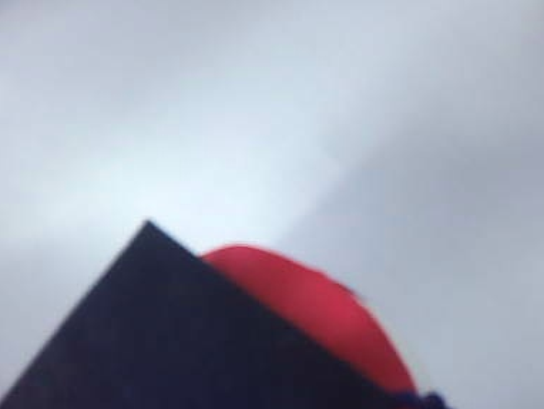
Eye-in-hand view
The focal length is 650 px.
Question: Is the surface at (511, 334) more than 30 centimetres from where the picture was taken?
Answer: Nope

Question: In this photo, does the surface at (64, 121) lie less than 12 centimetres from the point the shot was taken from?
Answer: Nope

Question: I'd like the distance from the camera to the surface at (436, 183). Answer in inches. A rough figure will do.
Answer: Approximately 6 inches.

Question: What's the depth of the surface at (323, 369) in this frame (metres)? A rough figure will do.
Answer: 0.06 metres or so.

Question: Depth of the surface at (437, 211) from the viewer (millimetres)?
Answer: 154 millimetres.

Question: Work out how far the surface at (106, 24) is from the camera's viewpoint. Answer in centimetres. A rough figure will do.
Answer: I'd say 22 centimetres.

